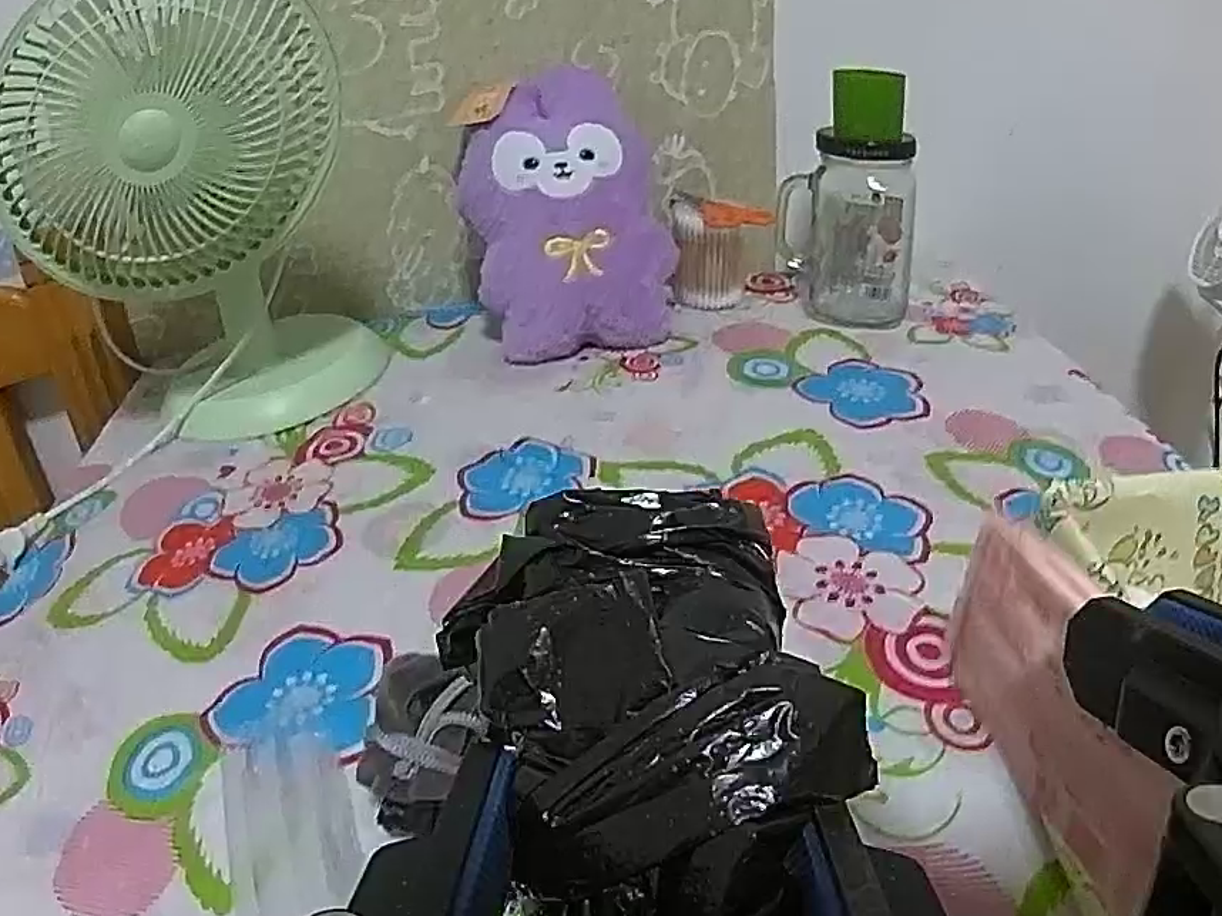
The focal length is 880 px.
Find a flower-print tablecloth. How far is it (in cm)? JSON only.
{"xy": [289, 547], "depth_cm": 43.5}
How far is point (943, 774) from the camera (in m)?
0.30
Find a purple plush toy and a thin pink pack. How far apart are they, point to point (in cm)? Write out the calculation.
Purple plush toy: at (574, 220), depth: about 56.3 cm
Thin pink pack: at (1044, 704), depth: about 15.4 cm
Gap in the image plane: about 27.8 cm
Depth gap = 56.3 - 15.4 = 40.9 cm
Total distance = sqrt(gap in the image plane^2 + depth gap^2) = sqrt(27.8^2 + 40.9^2) = 49.5 cm
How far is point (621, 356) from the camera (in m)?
0.60
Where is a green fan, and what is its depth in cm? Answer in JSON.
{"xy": [161, 177], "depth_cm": 39.3}
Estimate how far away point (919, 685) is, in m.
0.34
